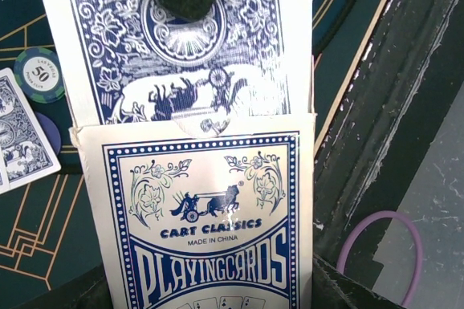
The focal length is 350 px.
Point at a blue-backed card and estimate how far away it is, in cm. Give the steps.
Position in the image: (156, 67)
Edges: (62, 68), (310, 68)
Size in the image = 310 - 62 = 248 px
Physical size ~ 6.3 cm
Distance = focal length * physical size / size in the image = 350 * 6.3 / 248 = 8.9 cm
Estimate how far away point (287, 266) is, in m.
0.108
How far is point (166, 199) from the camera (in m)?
0.095
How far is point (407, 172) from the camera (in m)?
0.365
